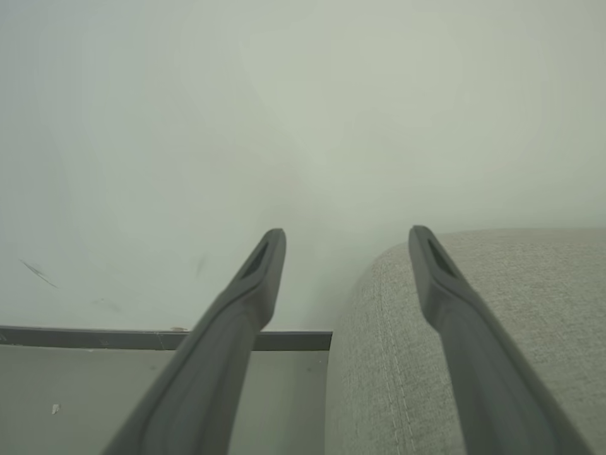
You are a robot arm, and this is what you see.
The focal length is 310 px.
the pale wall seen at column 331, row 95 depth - 312 mm.
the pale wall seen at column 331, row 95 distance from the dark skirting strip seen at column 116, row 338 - 537 mm.
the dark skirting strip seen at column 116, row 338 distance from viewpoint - 562 mm.
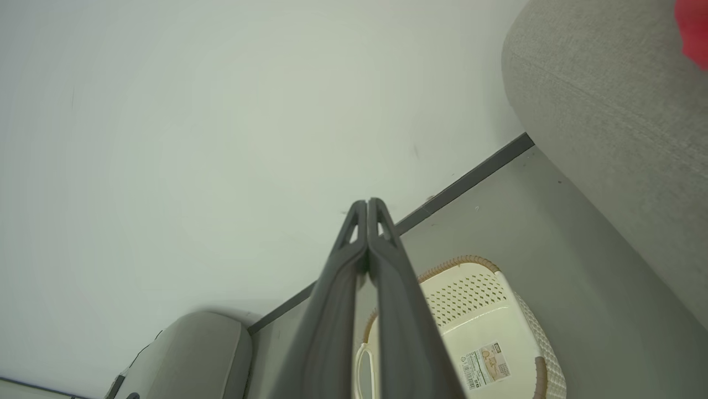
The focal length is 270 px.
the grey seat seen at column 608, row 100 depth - 194 mm.
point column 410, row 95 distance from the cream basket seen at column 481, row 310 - 425 mm.
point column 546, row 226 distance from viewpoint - 507 mm.
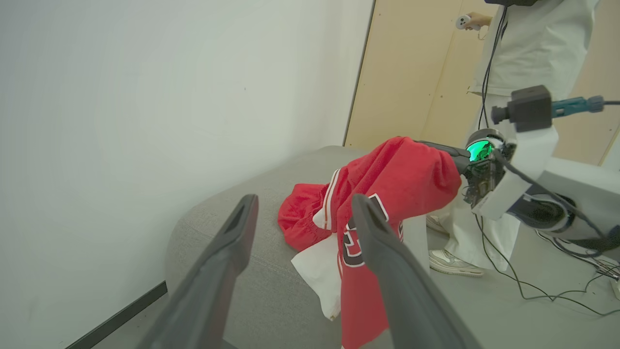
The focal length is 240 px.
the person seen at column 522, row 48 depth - 743 mm.
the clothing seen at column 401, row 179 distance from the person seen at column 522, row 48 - 890 mm.
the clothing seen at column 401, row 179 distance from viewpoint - 245 mm.
